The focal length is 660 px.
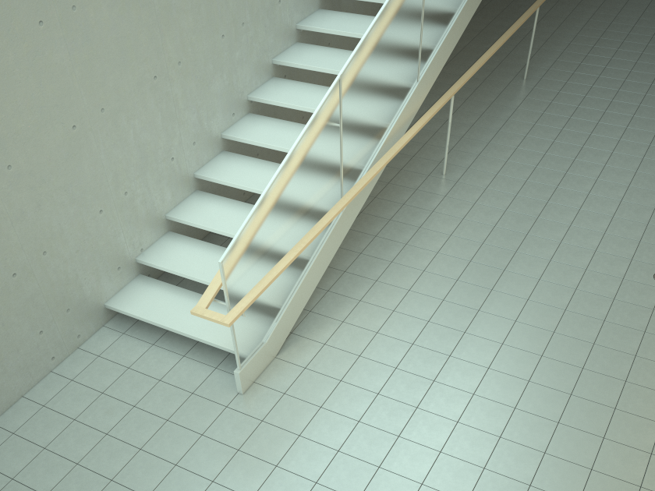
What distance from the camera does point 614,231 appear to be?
6.74 metres

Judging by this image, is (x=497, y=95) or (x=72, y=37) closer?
(x=72, y=37)

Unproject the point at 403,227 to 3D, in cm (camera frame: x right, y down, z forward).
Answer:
(75, -15, 693)

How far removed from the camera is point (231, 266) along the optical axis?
180 inches

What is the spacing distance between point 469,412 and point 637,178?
13.0 feet

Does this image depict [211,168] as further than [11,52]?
Yes

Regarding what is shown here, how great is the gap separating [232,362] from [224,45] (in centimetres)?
291

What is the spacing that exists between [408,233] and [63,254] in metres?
3.22

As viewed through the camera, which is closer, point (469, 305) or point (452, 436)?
point (452, 436)

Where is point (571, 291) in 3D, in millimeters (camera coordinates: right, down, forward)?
(2123, 401, 5977)

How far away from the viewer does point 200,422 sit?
4.81m

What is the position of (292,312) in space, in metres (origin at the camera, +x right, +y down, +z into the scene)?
(-0.28, 0.52, 5.49)

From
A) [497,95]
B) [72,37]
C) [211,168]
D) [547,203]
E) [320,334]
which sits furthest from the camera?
[497,95]

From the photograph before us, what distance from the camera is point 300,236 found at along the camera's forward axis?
537cm

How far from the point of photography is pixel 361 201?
621 cm

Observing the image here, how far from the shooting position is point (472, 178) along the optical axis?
767cm

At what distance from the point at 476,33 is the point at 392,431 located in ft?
25.9

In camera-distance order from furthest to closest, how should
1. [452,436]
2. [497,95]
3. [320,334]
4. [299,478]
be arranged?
[497,95] → [320,334] → [452,436] → [299,478]

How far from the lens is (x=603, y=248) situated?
6.51m

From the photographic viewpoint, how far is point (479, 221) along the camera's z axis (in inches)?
274

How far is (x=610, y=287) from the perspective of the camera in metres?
6.01

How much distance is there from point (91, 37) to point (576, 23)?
818 centimetres

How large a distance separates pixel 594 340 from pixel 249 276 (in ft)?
9.26
